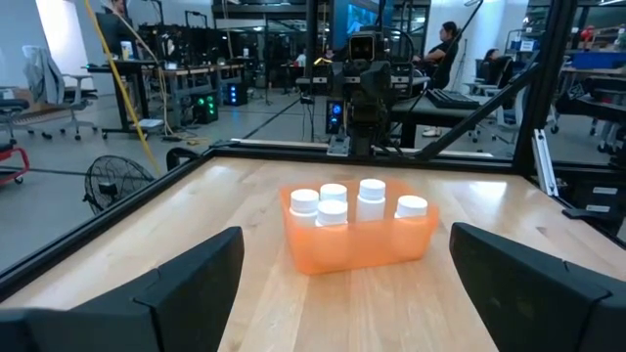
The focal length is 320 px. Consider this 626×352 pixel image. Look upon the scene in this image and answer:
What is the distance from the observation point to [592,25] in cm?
369.8

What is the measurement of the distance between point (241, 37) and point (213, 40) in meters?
0.44

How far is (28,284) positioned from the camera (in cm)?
34.0

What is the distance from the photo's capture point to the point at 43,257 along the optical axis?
1.194 ft

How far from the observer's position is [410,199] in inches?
15.58

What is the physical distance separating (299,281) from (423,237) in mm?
156

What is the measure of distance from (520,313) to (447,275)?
328 millimetres

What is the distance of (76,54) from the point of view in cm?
395.2

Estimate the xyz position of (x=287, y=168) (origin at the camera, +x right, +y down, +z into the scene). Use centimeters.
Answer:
(-6.4, -2.4, 71.4)

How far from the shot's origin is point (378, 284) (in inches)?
14.01

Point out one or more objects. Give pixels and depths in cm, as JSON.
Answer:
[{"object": "basket", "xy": [353, 248], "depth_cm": 36.5}]

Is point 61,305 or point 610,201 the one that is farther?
point 610,201

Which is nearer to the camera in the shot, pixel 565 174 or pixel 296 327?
pixel 296 327

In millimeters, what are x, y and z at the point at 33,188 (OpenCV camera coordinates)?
(-2310, 74, 2567)

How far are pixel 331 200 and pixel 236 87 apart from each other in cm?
460.6

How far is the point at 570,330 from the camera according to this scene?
6.2 cm

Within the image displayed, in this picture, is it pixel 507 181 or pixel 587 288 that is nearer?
pixel 587 288

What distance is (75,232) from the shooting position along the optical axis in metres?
0.41
